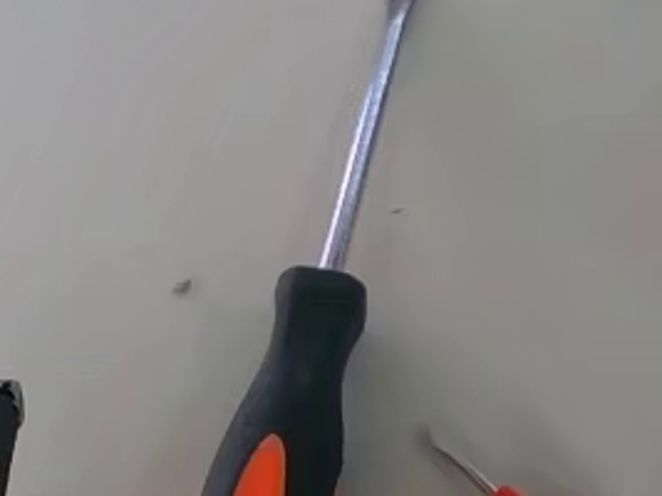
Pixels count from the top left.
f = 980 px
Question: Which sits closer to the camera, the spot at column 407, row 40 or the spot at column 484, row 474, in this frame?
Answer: spot at column 484, row 474

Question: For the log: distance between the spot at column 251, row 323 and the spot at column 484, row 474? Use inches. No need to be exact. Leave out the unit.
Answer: 2

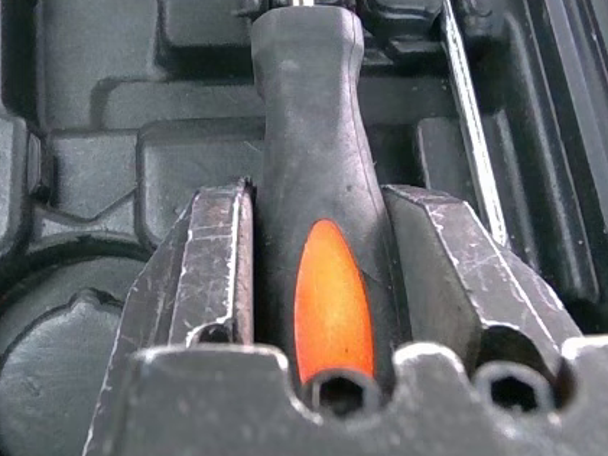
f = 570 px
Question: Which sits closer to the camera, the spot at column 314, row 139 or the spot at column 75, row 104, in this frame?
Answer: spot at column 314, row 139

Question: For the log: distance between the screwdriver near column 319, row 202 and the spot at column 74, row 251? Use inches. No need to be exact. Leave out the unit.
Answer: 2

